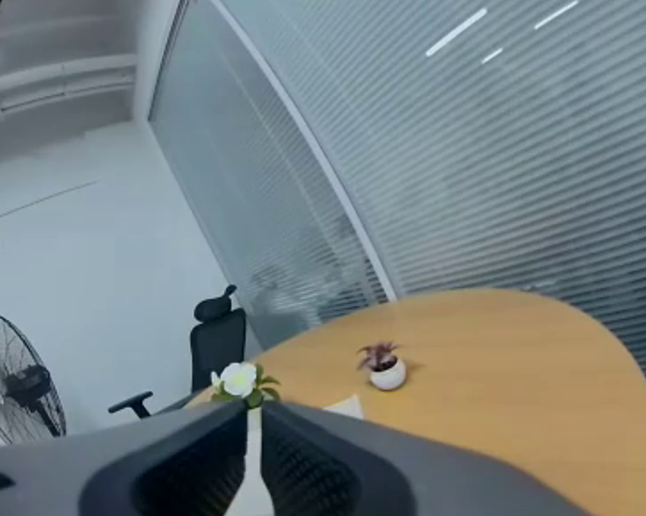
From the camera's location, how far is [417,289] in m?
0.857

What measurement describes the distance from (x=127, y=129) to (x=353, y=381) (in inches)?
90.87

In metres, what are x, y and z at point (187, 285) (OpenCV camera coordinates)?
(-0.881, 0.181, 1.603)

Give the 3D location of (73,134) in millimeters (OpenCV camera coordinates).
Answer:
(-1803, -977, 1368)

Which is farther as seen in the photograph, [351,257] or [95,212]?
[95,212]

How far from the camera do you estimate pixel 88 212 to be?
133.1 centimetres

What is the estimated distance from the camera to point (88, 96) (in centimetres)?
149.6

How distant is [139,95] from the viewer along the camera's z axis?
58.38 inches

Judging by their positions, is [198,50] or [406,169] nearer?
[406,169]

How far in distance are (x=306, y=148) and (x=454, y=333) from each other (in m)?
0.725

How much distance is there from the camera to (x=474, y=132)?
595 mm

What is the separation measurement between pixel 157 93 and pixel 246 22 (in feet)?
3.157

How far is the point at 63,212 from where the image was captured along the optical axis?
4.027 ft

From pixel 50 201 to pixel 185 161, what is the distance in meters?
0.997

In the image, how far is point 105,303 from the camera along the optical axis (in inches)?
50.33

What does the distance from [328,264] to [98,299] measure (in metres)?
1.401

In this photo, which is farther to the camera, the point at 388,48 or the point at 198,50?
the point at 198,50

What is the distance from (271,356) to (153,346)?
1.019 metres

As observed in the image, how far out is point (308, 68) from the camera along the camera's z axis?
770 millimetres

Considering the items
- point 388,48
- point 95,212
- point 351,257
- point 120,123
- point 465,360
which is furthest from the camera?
point 120,123

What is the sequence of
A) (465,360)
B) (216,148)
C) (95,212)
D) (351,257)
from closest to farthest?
1. (465,360)
2. (351,257)
3. (216,148)
4. (95,212)

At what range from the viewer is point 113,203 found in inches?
56.84

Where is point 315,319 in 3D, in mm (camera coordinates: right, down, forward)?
(-28, 287, 1242)
